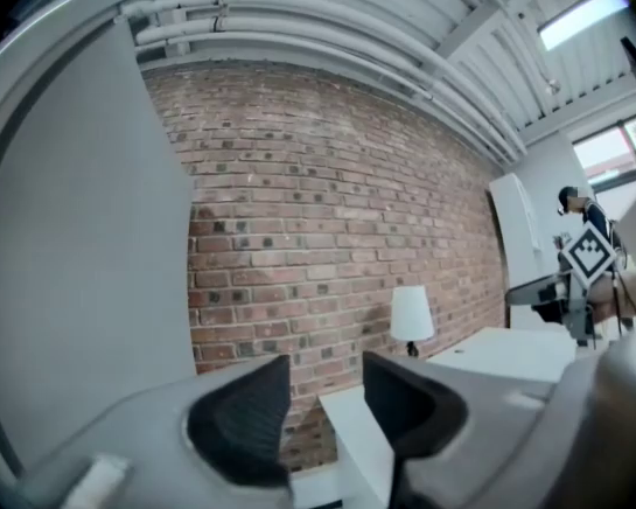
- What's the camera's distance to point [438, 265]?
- 0.811 m.
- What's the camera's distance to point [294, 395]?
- 0.501 m.
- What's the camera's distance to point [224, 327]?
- 0.489 m.
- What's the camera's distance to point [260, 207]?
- 0.597 m.
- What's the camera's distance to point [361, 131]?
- 0.817 m.
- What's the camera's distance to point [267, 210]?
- 0.601 m.
